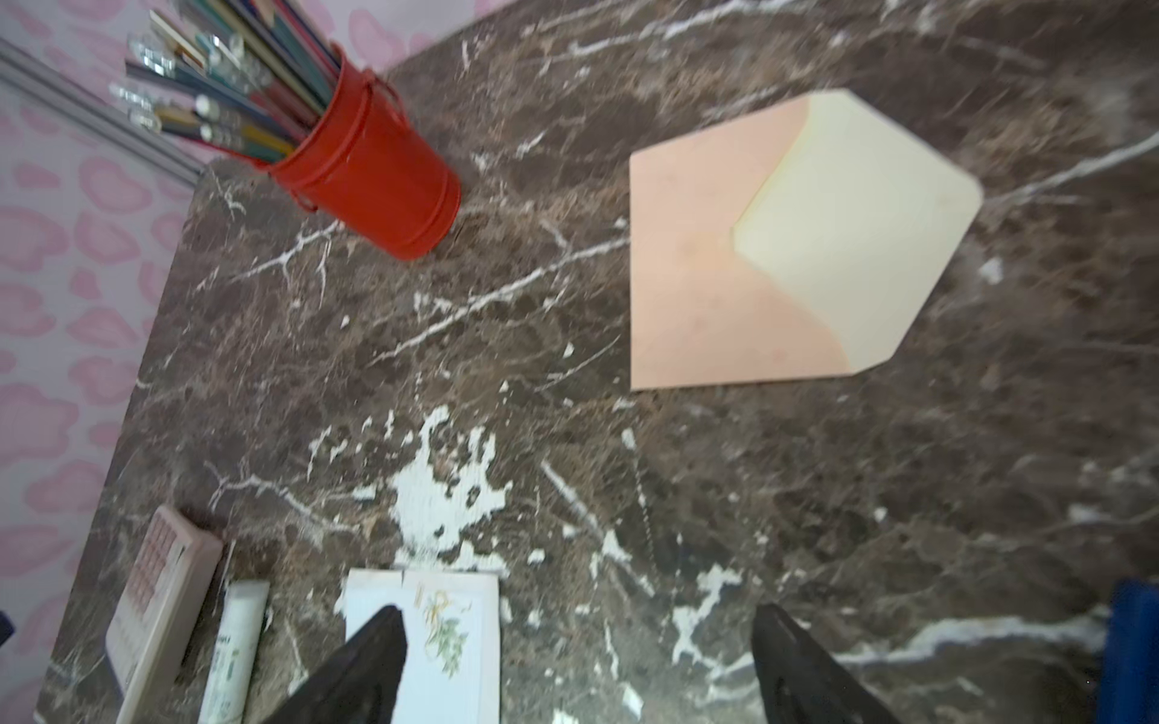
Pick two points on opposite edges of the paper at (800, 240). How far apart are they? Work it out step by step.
Actual size ≈ 16.3 cm
Edge pixels: (791, 100), (809, 377)
Size in pixels = √((809 - 791)² + (377 - 100)²) = 278 px
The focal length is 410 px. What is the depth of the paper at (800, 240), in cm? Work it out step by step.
Depth = focal length × actual size / size in pixels = 410 × 16.3 / 278 = 24.0 cm
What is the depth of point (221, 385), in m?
0.423
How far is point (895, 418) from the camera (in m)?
0.190
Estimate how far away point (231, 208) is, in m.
0.523
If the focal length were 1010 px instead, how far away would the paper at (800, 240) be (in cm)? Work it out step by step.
Depth = focal length × actual size / size in pixels = 1010 × 16.3 / 278 = 59.2 cm
